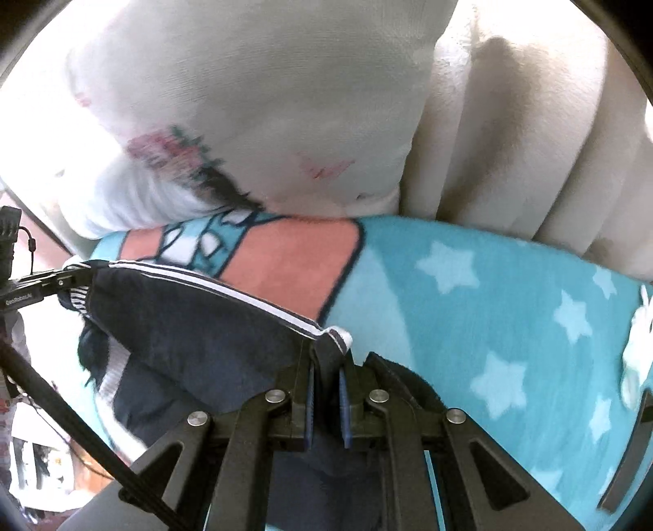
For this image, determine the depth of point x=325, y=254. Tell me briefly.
Looks like 237 mm.

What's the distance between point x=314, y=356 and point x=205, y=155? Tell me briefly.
Roughly 154 mm.

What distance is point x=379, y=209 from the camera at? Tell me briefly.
Depth: 248 mm.

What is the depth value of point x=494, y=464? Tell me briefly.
Roughly 43 mm from the viewpoint.

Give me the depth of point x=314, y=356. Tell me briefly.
Roughly 104 mm.

